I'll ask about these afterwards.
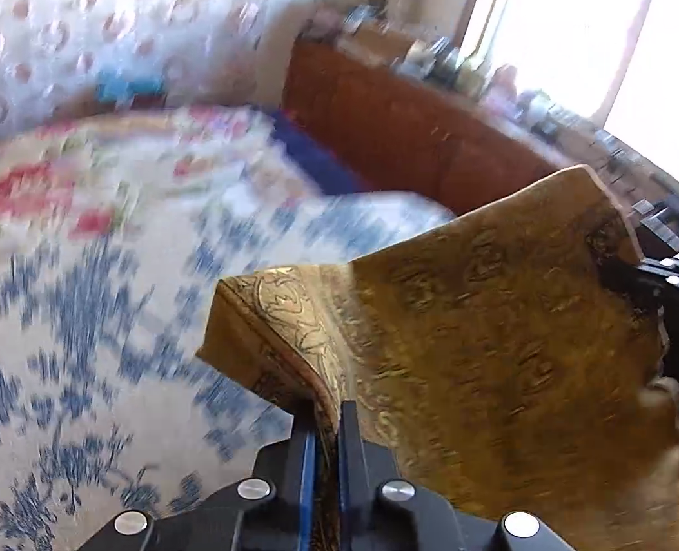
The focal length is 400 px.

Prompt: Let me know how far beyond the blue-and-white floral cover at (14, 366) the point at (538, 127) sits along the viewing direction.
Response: Depth difference is 116 cm.

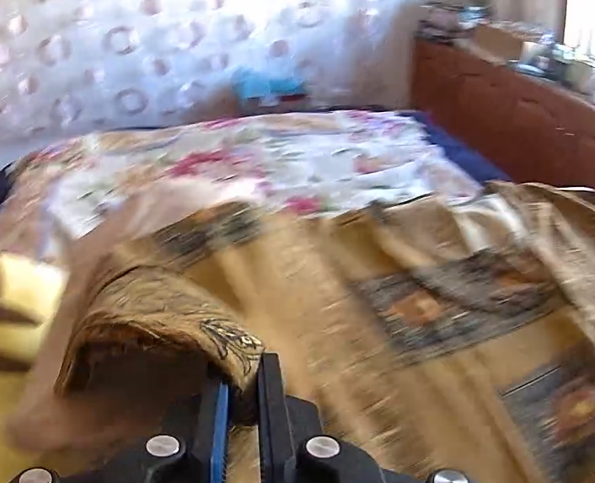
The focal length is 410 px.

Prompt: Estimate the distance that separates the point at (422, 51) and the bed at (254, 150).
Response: roughly 140 cm

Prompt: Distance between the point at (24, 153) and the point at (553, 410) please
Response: roughly 216 cm

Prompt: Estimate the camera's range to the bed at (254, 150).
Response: The camera is 115 cm from the bed at (254, 150).

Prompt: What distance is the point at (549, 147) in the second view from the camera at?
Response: Estimated at 140 cm.

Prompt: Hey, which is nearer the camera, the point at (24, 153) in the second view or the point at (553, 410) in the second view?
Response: The point at (553, 410) in the second view is nearer the lens.

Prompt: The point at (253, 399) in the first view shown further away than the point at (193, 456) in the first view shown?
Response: yep

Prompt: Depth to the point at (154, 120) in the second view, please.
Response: Roughly 184 cm.

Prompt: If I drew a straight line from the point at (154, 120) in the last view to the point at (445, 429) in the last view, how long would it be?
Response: Somewhere around 193 cm.

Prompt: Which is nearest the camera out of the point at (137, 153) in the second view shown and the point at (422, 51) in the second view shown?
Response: The point at (137, 153) in the second view shown is the nearer one.

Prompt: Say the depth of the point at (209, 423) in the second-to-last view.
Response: That's 18 cm.

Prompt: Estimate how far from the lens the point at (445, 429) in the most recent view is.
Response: 21 cm from the camera.

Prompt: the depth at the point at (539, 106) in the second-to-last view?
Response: I'd estimate 131 cm.

